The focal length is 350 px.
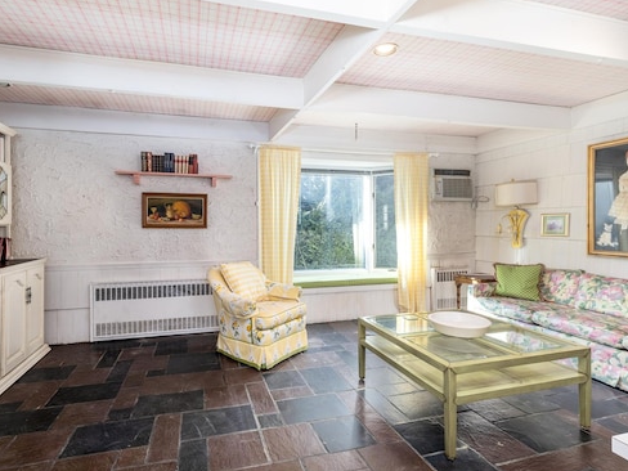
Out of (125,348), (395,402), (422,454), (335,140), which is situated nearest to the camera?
(422,454)

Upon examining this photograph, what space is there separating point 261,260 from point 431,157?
264cm

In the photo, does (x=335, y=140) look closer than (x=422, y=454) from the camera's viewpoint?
No

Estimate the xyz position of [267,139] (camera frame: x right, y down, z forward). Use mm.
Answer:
(-560, -1103, 3999)

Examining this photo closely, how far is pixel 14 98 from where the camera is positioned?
300 centimetres

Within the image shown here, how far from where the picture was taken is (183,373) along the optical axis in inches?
109

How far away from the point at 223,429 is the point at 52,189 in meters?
2.91

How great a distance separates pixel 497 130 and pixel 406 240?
1734 millimetres

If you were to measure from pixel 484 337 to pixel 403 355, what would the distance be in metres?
0.58

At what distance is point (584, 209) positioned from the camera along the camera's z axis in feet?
12.2

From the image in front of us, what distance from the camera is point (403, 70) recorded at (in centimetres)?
272

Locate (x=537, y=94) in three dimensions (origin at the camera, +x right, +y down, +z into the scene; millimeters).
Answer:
(2026, -1294, 3425)

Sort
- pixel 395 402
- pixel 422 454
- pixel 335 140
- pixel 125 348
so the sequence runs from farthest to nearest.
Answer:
pixel 335 140 > pixel 125 348 > pixel 395 402 > pixel 422 454

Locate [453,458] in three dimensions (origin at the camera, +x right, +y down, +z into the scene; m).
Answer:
(0.71, 1.16, 1.88)

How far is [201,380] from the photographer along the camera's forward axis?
2667 millimetres

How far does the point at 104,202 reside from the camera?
346cm

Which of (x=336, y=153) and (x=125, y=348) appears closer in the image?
(x=125, y=348)

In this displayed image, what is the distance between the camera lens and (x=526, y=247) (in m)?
4.31

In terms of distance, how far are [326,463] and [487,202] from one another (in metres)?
4.08

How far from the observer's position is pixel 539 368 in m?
2.33

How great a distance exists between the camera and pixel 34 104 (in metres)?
3.17

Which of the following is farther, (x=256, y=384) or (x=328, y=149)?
(x=328, y=149)

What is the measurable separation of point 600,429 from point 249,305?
2.37m
